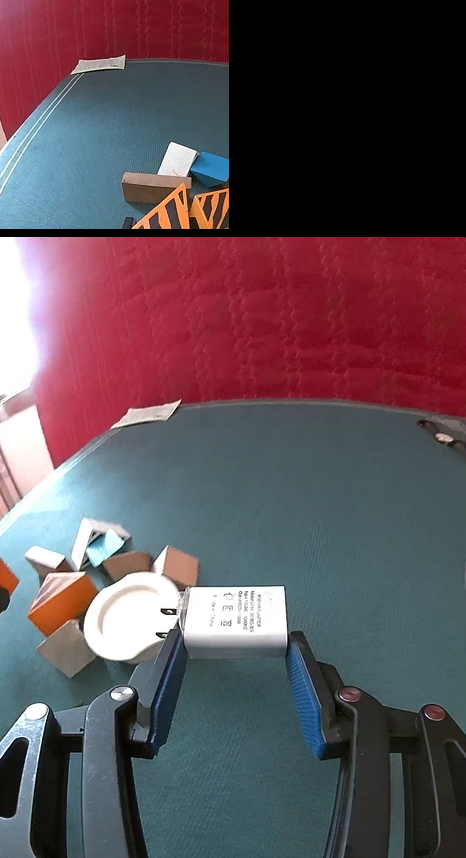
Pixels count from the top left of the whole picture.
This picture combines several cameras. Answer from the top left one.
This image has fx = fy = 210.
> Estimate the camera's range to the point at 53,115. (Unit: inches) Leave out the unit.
14.2
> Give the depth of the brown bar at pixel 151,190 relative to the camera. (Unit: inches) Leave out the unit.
6.3
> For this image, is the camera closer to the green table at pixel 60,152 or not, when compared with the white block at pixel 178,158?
no
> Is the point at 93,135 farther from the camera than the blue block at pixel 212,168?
yes
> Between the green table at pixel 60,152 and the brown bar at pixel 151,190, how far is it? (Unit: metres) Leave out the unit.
0.144
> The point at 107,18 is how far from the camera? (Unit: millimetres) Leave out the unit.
605
